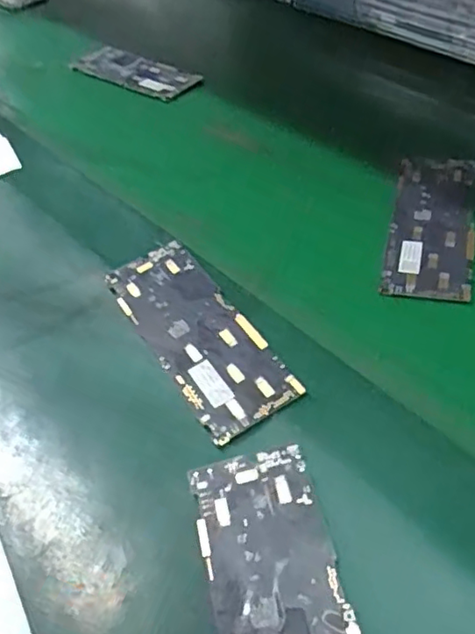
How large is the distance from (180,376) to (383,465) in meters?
0.097

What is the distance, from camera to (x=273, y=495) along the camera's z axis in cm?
22.4

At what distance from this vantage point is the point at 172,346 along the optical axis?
28.1 cm

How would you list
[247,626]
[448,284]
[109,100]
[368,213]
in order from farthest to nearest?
[109,100]
[368,213]
[448,284]
[247,626]

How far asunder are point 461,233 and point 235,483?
7.54 inches

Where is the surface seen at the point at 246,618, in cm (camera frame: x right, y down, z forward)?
(0.3, 10.0, 19.6)

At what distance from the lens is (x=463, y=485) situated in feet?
0.702

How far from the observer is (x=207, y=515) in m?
0.223

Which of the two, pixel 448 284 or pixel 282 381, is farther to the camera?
pixel 448 284

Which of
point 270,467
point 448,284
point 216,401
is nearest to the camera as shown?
point 270,467

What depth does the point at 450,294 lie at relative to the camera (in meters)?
0.296

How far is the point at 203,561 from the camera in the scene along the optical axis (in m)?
0.211

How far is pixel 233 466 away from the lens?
0.771ft

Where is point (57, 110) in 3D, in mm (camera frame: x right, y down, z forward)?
(-142, -163, 488)

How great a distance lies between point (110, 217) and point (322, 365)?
170 mm

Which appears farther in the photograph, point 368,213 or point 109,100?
point 109,100

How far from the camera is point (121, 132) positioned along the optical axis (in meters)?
0.466

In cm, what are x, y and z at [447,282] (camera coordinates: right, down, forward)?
(10.5, -1.7, 30.1)

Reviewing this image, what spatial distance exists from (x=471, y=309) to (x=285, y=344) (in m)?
0.097

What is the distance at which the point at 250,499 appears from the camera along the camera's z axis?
0.737ft

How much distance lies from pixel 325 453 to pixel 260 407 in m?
0.035

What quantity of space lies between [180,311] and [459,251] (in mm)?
151

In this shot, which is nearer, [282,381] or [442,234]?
[282,381]
